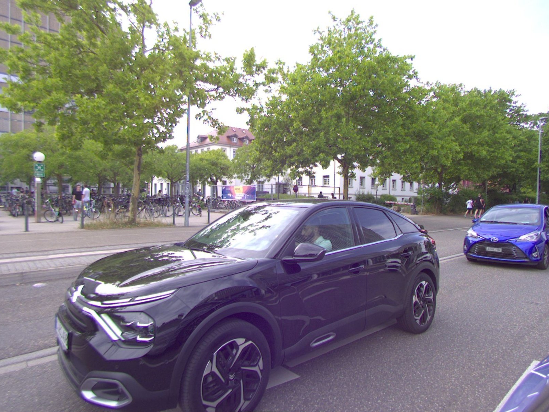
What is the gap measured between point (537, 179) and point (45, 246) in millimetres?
38399

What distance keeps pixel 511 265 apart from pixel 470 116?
2384 centimetres

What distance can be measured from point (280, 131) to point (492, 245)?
12.6m

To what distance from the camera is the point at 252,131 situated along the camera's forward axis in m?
20.2

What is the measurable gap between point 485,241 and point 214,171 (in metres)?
29.1

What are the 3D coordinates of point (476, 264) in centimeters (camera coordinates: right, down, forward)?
(483, 136, 826)

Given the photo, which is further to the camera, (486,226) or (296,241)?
(486,226)

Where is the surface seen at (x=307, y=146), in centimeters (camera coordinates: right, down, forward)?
(172, -301, 1785)

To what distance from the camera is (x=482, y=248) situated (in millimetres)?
8320

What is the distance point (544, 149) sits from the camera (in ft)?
100.0

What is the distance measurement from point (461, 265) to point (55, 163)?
2185 centimetres

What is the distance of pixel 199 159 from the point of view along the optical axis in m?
35.5

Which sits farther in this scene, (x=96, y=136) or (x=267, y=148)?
(x=267, y=148)

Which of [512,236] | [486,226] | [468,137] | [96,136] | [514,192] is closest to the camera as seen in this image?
[512,236]

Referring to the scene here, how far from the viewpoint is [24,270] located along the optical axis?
5.77 meters

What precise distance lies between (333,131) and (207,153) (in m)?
22.1

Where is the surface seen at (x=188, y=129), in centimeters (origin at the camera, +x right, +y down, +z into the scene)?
(-343, -293, 1347)

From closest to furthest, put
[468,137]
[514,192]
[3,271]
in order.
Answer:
[3,271] → [468,137] → [514,192]

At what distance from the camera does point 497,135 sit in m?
26.8

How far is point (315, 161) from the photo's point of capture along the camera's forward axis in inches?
830

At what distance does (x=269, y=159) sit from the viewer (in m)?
22.0

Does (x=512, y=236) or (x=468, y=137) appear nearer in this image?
(x=512, y=236)

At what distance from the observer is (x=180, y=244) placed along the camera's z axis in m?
3.70
